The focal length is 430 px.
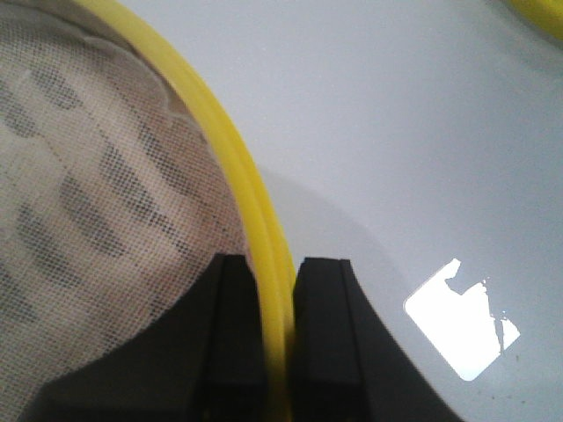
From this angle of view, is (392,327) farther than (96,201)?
Yes

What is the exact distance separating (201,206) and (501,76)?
197 mm

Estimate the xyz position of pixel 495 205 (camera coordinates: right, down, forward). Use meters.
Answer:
(0.115, 0.007, 0.233)

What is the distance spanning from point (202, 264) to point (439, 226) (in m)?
0.141

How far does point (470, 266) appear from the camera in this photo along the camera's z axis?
227mm

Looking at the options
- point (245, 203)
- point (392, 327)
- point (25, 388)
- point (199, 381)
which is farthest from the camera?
point (392, 327)

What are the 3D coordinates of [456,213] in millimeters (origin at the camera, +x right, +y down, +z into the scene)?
(93, 12, 232)

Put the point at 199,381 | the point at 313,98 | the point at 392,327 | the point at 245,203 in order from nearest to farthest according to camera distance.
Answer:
the point at 199,381, the point at 245,203, the point at 392,327, the point at 313,98

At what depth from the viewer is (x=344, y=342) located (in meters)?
0.082

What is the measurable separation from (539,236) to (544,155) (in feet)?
0.150

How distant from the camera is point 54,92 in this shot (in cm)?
14.5

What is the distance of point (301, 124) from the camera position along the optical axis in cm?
23.9

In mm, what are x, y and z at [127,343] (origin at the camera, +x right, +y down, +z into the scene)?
(-27, 27, 76)

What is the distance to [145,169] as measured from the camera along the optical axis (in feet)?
0.469

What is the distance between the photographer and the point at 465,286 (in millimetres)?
225

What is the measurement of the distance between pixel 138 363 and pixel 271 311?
0.029 metres

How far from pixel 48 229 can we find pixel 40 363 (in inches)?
1.72

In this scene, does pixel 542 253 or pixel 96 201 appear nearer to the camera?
pixel 96 201

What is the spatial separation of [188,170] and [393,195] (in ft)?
0.423

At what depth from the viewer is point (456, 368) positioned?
217 mm

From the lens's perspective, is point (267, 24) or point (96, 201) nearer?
point (96, 201)

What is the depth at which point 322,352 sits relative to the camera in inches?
3.09

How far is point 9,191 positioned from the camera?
0.147m
